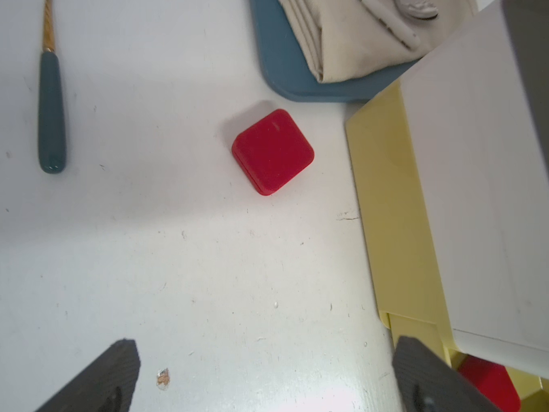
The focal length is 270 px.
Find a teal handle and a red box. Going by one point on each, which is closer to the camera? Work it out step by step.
Teal handle: pixel (52, 149), depth ≈ 19.7 cm
Red box: pixel (271, 148), depth ≈ 24.2 cm
Comparison: 19.7 < 24.2
Answer: teal handle
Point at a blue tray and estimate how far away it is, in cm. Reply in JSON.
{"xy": [290, 78], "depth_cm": 27.8}
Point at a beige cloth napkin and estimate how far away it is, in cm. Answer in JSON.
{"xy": [346, 45], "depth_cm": 28.2}
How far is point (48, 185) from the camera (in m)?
0.203
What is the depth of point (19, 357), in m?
0.179
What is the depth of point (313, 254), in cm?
25.6
